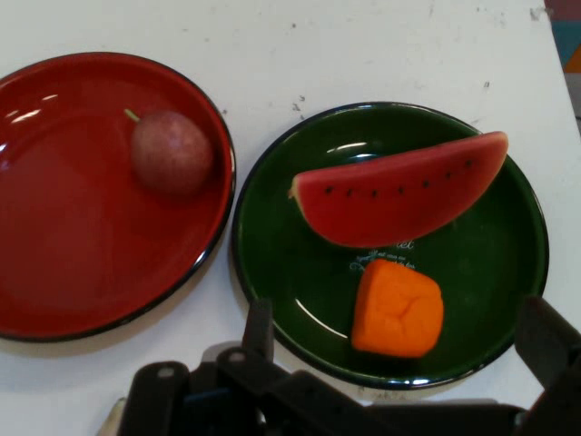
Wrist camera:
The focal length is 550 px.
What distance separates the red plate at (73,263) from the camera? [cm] The camera sees the red plate at (73,263) at a depth of 42.4 cm.
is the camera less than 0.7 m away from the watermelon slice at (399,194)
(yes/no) yes
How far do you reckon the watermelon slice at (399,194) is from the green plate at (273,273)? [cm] The real-world distance between the watermelon slice at (399,194) and the green plate at (273,273) is approximately 11.0 cm.
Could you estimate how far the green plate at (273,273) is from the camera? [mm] The depth of the green plate at (273,273) is 410 mm.
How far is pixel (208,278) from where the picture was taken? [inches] The distance between the lens and pixel (208,278) is 16.5 in.
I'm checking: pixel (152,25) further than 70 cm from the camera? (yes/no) no
